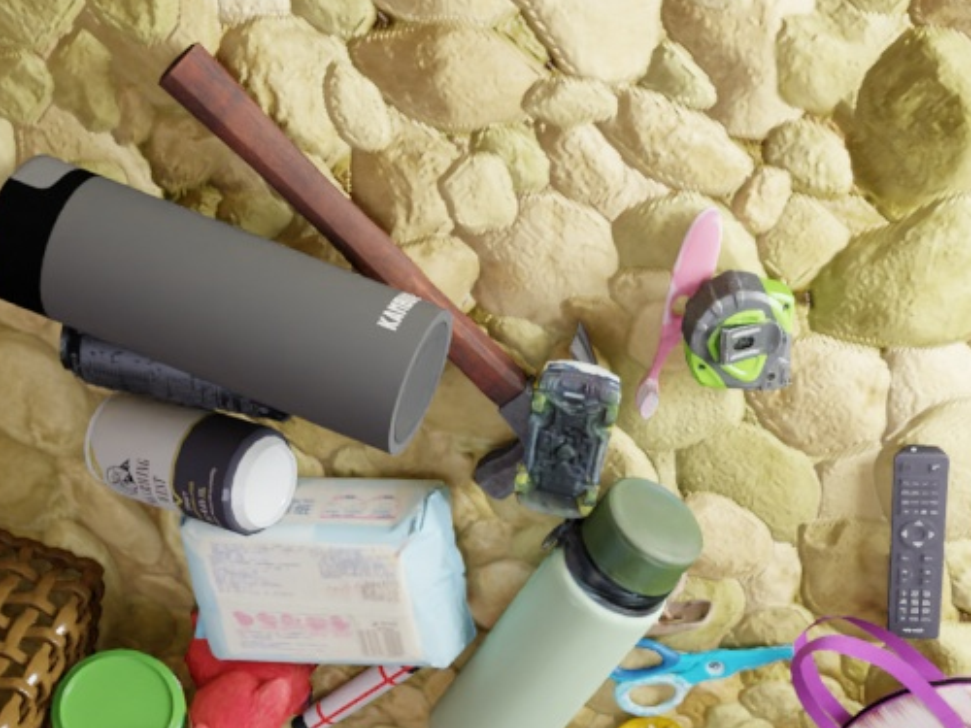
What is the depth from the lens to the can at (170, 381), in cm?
101.5
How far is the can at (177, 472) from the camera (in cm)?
104.2
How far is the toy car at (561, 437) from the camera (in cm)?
98.6
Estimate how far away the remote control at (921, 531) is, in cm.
103.9
